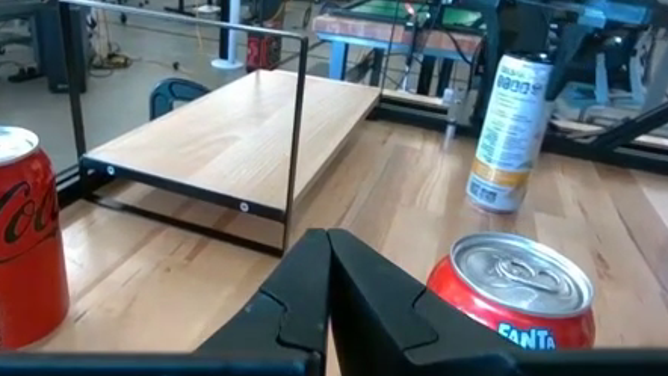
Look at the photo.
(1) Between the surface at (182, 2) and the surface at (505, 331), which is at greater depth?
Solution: The surface at (182, 2).
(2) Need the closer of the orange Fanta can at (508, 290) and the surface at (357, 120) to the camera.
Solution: The orange Fanta can at (508, 290).
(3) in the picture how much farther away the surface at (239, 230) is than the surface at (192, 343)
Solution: Approx. 4.7 inches.
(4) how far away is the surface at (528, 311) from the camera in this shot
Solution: Approx. 7.3 inches.
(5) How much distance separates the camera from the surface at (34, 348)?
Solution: Approx. 11.0 inches.
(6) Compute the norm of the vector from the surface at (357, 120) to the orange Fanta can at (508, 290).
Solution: Approx. 17.1 inches.
